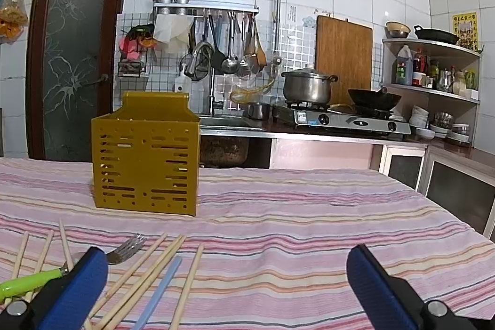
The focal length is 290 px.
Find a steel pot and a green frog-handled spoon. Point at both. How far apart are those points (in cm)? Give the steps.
Steel pot: at (307, 85), depth: about 131.0 cm
Green frog-handled spoon: at (21, 283), depth: about 19.0 cm
Gap in the image plane: about 73.6 cm
Depth gap = 131.0 - 19.0 = 112.0 cm
Total distance = sqrt(gap in the image plane^2 + depth gap^2) = sqrt(73.6^2 + 112.0^2) = 134.0 cm
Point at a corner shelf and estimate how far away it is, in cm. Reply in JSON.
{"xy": [431, 74], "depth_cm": 155.4}
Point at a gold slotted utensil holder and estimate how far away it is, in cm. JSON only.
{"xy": [146, 165], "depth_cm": 38.0}
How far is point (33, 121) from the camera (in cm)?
156.8
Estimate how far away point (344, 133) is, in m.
1.26
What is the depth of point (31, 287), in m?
0.20
